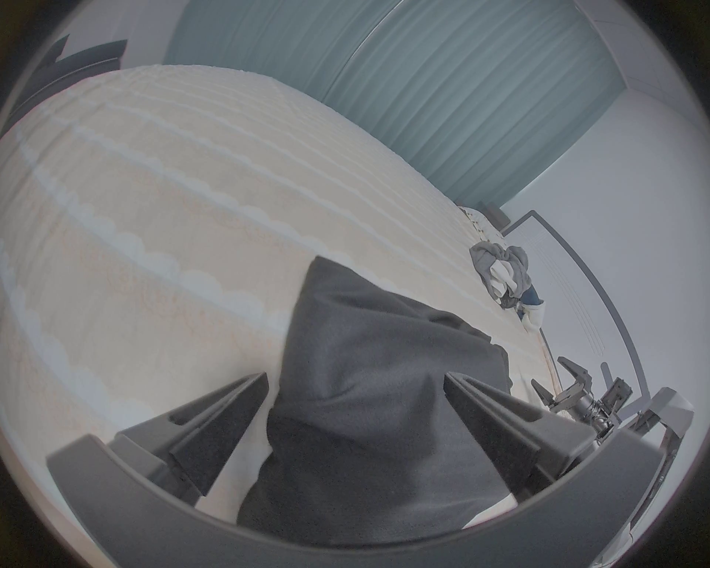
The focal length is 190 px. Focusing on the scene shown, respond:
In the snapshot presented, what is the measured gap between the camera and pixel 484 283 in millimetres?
465

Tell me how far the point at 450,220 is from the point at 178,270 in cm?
79.2

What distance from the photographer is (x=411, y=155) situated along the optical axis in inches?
49.49

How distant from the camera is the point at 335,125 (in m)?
0.556

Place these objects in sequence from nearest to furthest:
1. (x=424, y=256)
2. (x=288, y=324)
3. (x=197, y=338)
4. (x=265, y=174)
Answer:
(x=197, y=338)
(x=288, y=324)
(x=265, y=174)
(x=424, y=256)

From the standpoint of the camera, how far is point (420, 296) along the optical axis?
22.1 cm

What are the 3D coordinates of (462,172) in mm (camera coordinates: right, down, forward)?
(876, -909, 1302)

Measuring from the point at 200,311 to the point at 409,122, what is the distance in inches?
63.10

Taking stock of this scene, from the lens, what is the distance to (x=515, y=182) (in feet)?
4.080

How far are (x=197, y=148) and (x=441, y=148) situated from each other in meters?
1.597

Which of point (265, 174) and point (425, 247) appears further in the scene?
point (425, 247)

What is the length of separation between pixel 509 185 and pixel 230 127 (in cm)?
199.6

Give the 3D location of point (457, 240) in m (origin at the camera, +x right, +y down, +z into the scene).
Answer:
(0.312, -0.132, 0.530)

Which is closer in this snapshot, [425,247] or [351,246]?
[351,246]

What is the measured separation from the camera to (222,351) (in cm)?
8.2

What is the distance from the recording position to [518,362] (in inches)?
13.81

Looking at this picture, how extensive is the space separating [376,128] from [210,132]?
139.1cm

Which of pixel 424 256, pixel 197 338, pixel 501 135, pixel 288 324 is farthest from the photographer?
pixel 501 135

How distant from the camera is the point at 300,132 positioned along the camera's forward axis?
12.08 inches

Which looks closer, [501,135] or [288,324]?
[288,324]

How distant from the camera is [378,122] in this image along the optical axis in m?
1.109

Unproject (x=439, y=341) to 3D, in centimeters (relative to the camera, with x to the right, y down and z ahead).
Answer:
(7.2, 4.8, 15.1)

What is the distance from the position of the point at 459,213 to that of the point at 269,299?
1.203 metres
